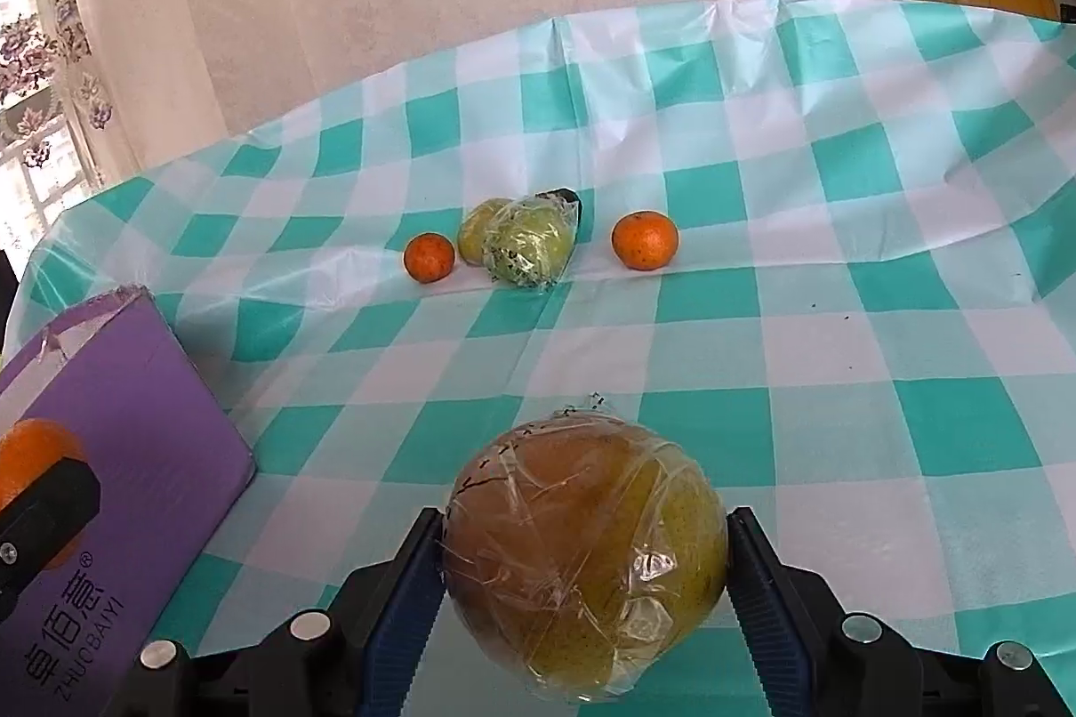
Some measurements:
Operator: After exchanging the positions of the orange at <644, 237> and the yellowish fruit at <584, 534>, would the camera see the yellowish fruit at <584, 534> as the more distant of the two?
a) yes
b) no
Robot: a
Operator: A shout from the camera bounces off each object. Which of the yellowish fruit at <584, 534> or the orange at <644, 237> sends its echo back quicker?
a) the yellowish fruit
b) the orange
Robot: a
